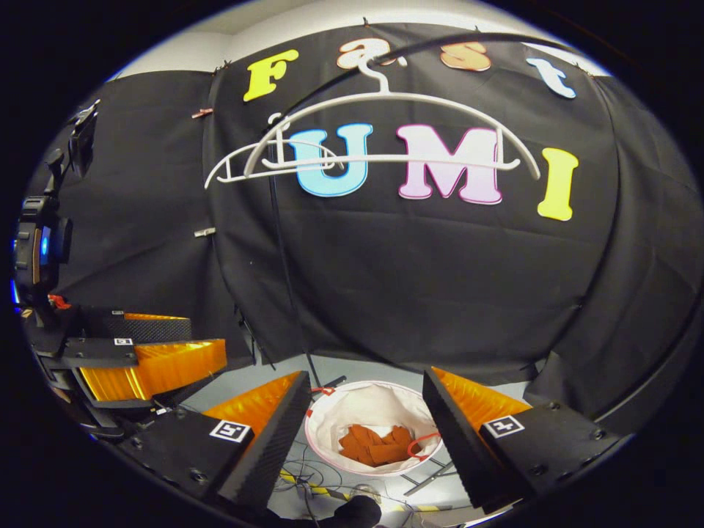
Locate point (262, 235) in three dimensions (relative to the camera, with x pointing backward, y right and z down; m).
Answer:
(-1.004, -0.405, -0.150)

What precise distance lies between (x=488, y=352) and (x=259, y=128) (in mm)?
1559

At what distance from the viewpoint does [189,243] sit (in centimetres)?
88.5

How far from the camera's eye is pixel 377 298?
0.978 meters

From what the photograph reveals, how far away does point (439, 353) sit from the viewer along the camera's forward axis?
1033 millimetres

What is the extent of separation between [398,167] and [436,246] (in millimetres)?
341

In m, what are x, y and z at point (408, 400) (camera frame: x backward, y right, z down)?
(-0.589, 0.170, 0.475)

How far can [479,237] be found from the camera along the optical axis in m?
0.731

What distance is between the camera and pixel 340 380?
1.091m

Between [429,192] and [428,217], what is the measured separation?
99 mm

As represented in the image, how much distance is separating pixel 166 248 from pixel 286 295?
26.42 inches

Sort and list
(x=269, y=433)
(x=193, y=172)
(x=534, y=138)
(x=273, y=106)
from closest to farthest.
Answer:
(x=269, y=433), (x=534, y=138), (x=273, y=106), (x=193, y=172)

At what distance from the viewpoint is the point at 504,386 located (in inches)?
36.60

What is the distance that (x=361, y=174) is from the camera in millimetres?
765

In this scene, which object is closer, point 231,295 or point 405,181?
point 405,181

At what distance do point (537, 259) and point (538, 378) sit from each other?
77.8cm

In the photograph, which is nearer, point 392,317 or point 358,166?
point 358,166

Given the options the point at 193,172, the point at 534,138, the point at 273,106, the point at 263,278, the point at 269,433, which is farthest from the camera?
the point at 263,278

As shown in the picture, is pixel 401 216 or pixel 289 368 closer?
pixel 401 216

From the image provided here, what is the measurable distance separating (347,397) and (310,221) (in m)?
0.741

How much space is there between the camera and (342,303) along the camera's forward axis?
1.047 m

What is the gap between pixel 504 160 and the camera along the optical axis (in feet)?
1.900

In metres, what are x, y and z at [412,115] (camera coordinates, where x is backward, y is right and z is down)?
(-0.627, 0.197, -0.578)
